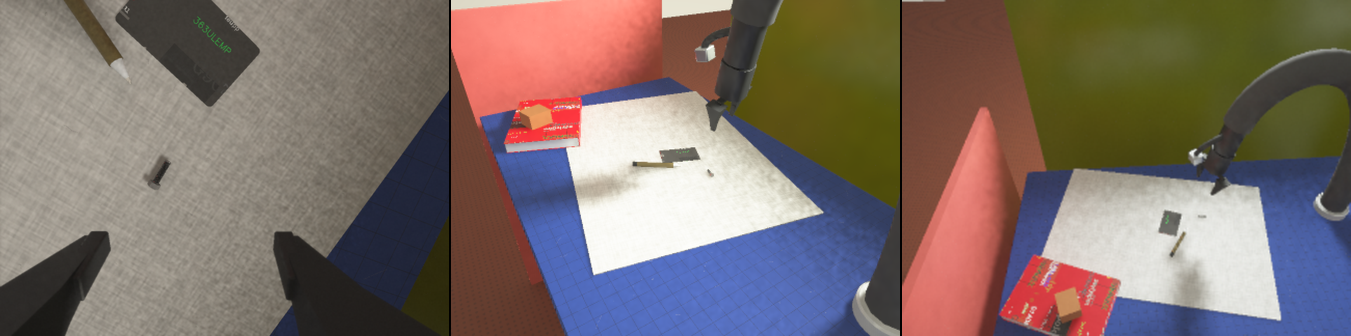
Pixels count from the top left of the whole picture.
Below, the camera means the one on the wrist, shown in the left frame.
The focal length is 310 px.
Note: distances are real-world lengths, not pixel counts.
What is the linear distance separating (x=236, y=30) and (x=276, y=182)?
112 mm

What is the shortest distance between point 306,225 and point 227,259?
6.7 cm

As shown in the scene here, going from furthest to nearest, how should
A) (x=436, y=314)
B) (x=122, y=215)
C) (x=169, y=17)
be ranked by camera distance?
(x=436, y=314) → (x=122, y=215) → (x=169, y=17)

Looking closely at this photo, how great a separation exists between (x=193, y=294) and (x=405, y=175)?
19.2 cm

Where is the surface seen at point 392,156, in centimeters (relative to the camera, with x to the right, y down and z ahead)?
(13.0, -0.9, 23.9)

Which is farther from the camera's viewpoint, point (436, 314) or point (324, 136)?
point (436, 314)

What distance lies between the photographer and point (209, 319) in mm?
248

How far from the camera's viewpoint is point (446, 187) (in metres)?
0.25

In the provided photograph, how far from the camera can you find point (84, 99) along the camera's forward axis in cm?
21.2

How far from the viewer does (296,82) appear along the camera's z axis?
22.3cm

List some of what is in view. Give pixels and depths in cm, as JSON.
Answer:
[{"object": "bolt", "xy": [159, 175], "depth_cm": 21.9}, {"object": "pen", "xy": [98, 36], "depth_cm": 19.6}, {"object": "card", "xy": [191, 43], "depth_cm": 21.1}]

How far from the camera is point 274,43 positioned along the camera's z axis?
0.712 ft

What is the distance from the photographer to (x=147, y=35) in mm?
208

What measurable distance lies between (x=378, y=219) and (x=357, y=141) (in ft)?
0.22

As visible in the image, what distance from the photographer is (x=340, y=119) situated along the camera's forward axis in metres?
0.23

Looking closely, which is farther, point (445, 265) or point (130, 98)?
point (445, 265)

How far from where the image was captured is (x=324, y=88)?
0.740 ft

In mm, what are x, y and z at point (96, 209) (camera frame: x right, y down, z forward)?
(-93, 30, 225)
